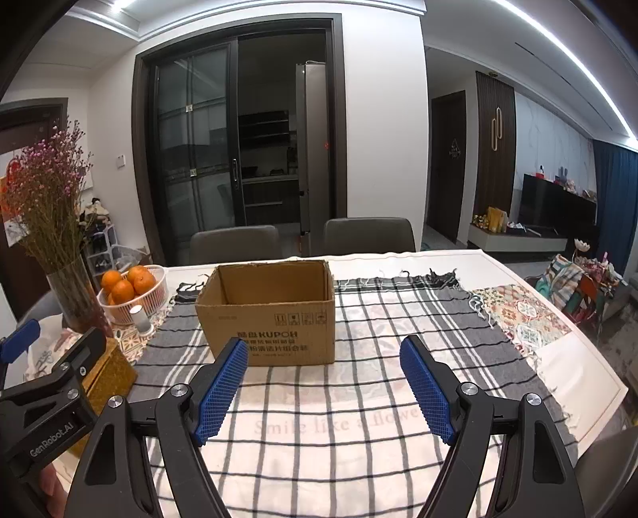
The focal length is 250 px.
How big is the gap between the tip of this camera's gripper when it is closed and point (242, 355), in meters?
0.04

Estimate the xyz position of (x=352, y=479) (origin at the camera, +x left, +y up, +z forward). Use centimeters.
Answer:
(-4.0, -27.3, 24.0)

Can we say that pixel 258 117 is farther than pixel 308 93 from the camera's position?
Yes

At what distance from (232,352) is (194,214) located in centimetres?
186.7

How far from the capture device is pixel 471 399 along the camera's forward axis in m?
0.07

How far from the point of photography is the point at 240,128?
3.04 meters

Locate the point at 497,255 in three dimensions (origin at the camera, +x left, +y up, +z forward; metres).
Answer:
(-1.989, 0.215, 2.285)

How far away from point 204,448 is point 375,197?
1629 millimetres

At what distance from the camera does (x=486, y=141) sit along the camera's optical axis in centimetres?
202.6

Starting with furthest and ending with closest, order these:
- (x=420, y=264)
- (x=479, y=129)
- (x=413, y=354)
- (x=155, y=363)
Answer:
(x=479, y=129), (x=420, y=264), (x=155, y=363), (x=413, y=354)

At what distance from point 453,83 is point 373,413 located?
3677 millimetres

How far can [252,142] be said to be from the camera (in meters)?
3.25

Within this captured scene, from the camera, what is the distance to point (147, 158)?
4.453 ft

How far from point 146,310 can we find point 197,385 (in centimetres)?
64.4

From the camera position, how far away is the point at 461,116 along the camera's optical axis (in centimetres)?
226.8

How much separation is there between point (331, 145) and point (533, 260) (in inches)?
114.24

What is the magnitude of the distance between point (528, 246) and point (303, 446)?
328.1 cm

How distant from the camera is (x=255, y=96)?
2836mm

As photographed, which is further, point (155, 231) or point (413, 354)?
point (155, 231)

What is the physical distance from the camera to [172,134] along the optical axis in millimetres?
1330

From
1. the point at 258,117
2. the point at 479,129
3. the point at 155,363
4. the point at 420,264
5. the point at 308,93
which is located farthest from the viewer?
the point at 258,117

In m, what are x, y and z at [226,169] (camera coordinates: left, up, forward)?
(0.672, 0.734, 1.516)

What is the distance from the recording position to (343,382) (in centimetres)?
39.8

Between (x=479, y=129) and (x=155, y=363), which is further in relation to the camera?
(x=479, y=129)

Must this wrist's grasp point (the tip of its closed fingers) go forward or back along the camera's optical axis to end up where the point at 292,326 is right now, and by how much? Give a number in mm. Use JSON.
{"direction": "forward", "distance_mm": 252}

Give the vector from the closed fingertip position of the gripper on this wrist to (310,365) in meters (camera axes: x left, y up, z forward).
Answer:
(0.023, -0.133, 0.308)

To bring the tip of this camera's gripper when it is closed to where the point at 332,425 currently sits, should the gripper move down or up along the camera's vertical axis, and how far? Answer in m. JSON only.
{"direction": "down", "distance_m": 0.193}
